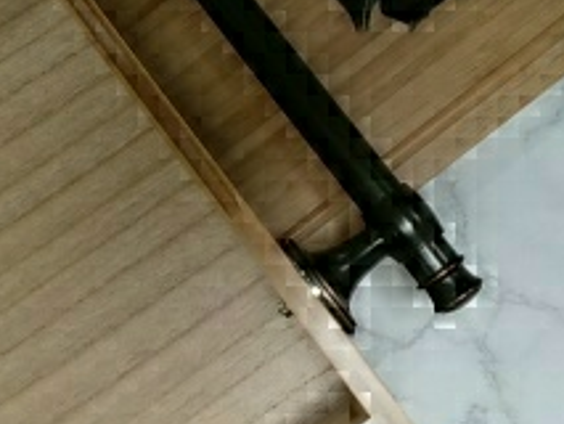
> Pick the nearer of point column 530, row 19 and the handle at column 287, row 88.
the handle at column 287, row 88
> How far does point column 178, row 54 lie from the point of view of this shot? (Unit: cm)
43.4 cm
> What is the direct line distance between the handle at column 287, row 88 and point column 178, row 54? (Unit: cm)
9.0 cm
